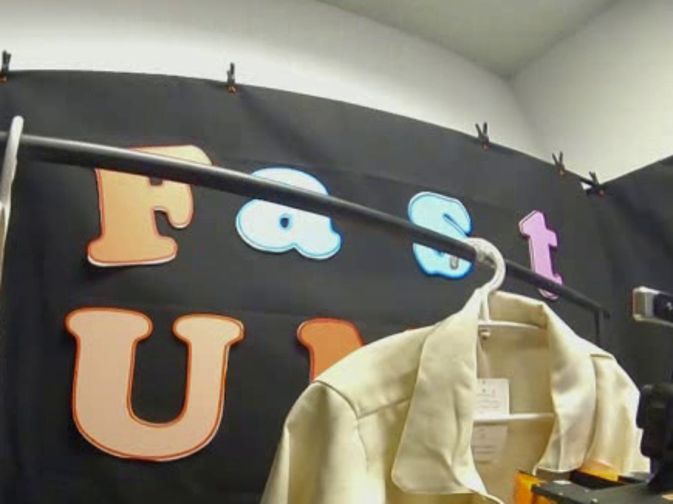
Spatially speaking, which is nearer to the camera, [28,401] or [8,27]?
[28,401]

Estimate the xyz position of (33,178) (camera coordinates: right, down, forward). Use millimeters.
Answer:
(-605, -200, 886)

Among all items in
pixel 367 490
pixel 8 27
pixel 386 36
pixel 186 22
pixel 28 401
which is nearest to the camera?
pixel 367 490

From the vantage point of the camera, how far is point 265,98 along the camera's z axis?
4.308ft

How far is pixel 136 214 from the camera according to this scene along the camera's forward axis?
3.089 ft

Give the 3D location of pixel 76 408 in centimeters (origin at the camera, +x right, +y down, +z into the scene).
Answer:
(-45.4, 32.0, 75.0)

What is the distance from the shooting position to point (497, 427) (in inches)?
17.82

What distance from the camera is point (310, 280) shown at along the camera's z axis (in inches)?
40.57

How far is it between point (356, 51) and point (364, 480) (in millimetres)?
2387

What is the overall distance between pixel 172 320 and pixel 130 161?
0.640 metres

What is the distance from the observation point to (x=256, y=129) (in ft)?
4.038

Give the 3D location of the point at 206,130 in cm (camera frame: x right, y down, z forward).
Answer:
(-28.8, -33.8, 115.6)

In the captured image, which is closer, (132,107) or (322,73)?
(132,107)

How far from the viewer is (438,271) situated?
46.22 inches

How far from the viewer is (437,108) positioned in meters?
2.407

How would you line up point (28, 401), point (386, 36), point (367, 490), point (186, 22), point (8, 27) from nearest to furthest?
1. point (367, 490)
2. point (28, 401)
3. point (8, 27)
4. point (186, 22)
5. point (386, 36)

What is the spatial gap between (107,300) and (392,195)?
76.2cm

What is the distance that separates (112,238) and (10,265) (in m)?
0.216

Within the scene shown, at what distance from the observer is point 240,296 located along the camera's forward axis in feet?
3.108

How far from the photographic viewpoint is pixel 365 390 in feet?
1.484

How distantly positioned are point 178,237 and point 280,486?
2.171 feet

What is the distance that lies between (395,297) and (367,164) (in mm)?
421
